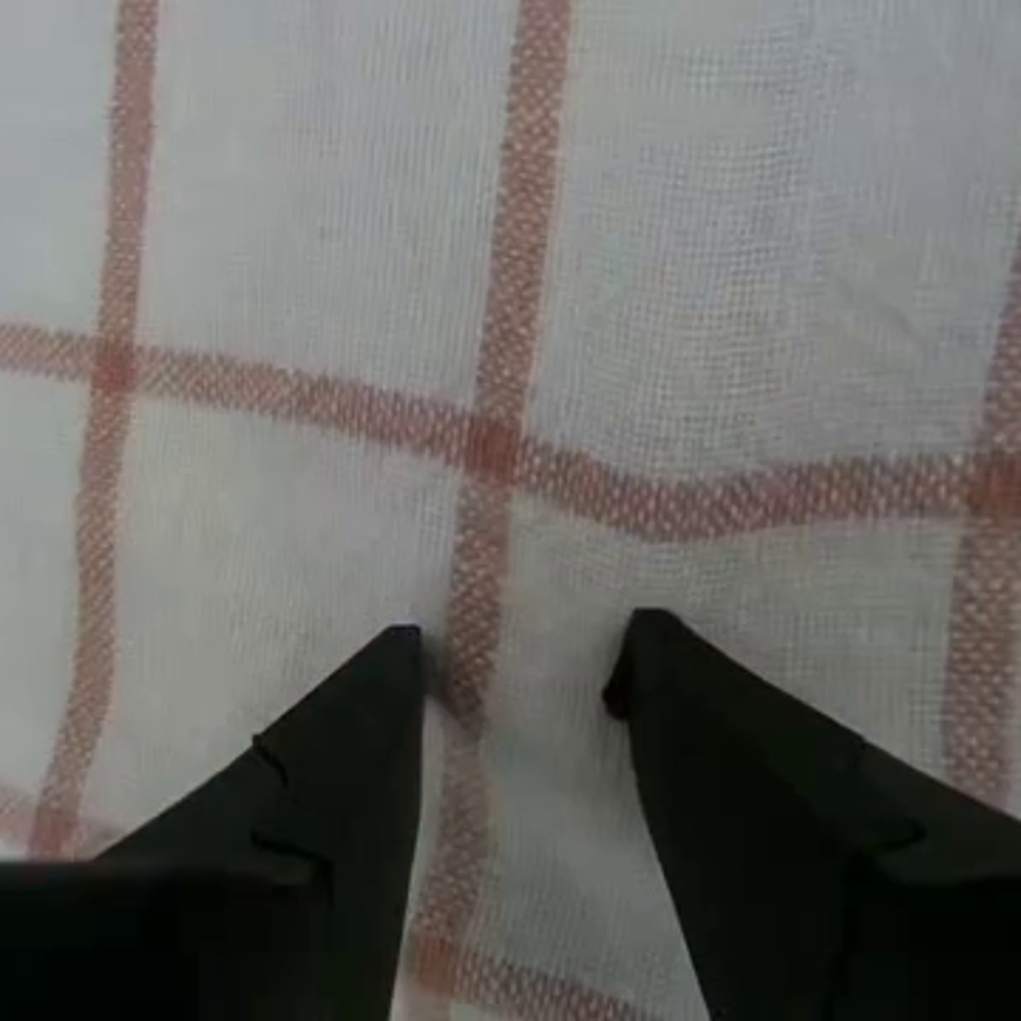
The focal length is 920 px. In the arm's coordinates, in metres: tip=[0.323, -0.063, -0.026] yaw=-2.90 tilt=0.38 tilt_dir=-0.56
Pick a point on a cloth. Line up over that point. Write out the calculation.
Cloth: pixel (154, 338)
Spot straight below the gripper: (536, 669)
Offset right in the image: about -0.047 m
Offset up in the image: about 0.039 m
Image right, in the arm's axes = (cos(yaw), sin(yaw)) = (cos(-2.90), sin(-2.90)) = (-0.971, -0.239)
Image up, in the arm's axes = (-sin(yaw), cos(yaw)) = (0.239, -0.971)
Move = offset right * image right + offset up * image up = -0.047 * (-0.971, -0.239) + 0.039 * (0.239, -0.971) = (0.055, -0.027) m
Goal = tip + move = (0.323, -0.063) + (0.055, -0.027) = (0.378, -0.090) m
Distance to move = sqrt(0.055^2 + (-0.027)^2) = 0.061 m
Lined up before the move (within 0.02 m)? 0.061 >= 0.02, so no
